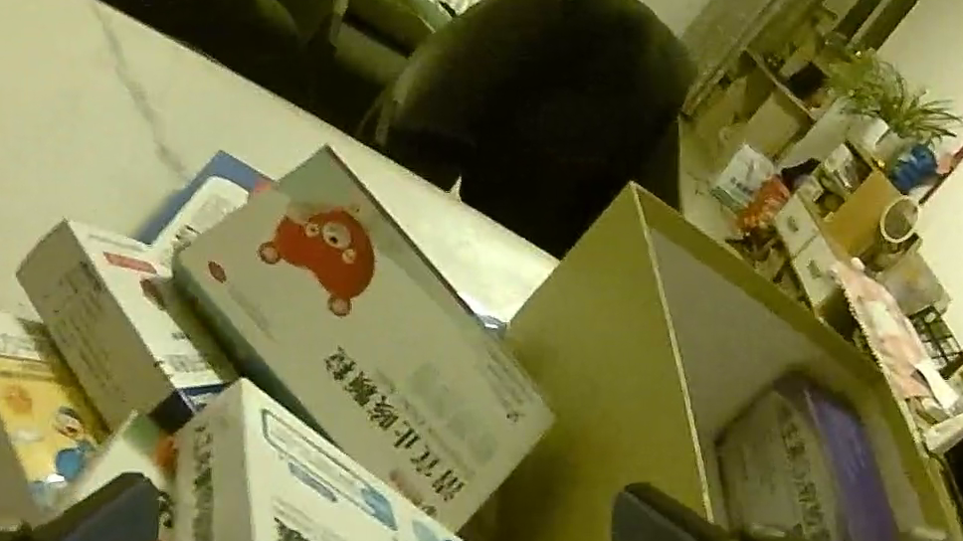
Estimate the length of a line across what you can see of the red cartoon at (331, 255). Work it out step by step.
Actual size ≈ 4.0 cm
Endpoints: (282, 218), (369, 283)
Size in pixels = √((369 - 282)² + (283 - 218)²) = 109 px
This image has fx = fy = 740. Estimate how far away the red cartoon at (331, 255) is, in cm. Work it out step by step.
Distance = focal length × actual size / size in pixels = 740 × 4.0 / 109 = 27.2 cm
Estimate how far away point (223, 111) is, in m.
0.441
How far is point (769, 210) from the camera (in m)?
3.543
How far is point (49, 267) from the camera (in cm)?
22.8
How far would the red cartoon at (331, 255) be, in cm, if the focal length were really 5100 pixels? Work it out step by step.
Distance = focal length × actual size / size in pixels = 5100 × 4.0 / 109 = 187.2 cm
